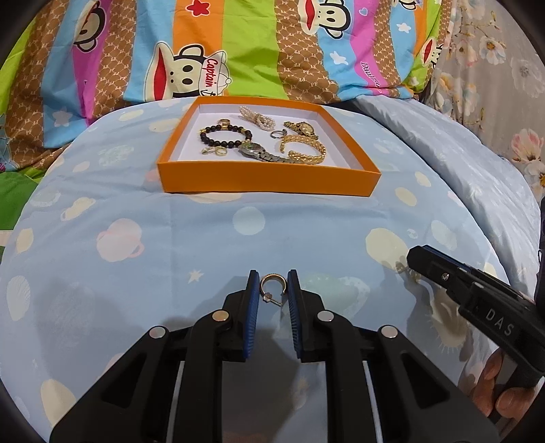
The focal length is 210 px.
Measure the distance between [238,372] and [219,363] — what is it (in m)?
0.044

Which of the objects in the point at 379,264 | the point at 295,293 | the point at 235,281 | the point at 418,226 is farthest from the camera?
the point at 418,226

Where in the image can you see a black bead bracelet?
(223, 135)

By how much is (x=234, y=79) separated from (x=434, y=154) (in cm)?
48.4

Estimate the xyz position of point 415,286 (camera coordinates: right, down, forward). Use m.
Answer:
(0.119, 0.054, 0.139)

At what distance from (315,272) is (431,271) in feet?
0.281

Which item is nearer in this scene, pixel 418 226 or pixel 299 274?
pixel 299 274

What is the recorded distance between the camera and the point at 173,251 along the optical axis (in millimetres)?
134

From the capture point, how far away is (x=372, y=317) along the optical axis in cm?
12.1

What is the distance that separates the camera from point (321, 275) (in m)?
0.139

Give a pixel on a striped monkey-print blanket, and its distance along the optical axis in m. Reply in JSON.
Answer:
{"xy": [238, 51], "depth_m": 0.392}

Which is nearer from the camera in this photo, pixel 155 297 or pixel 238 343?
pixel 238 343

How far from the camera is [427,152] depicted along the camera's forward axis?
0.314 meters

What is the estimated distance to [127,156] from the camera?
20.0cm

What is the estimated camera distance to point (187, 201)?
0.166 meters

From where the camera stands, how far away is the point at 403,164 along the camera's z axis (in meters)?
0.284

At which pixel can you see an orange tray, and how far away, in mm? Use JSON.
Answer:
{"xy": [269, 177], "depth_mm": 173}

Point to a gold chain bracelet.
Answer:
(303, 152)

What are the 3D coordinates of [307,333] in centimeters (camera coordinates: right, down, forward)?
(1.4, 4.4, 7.3)

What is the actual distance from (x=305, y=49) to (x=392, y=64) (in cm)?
41.3

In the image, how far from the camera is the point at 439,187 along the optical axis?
0.868 feet

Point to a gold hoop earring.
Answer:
[271, 283]
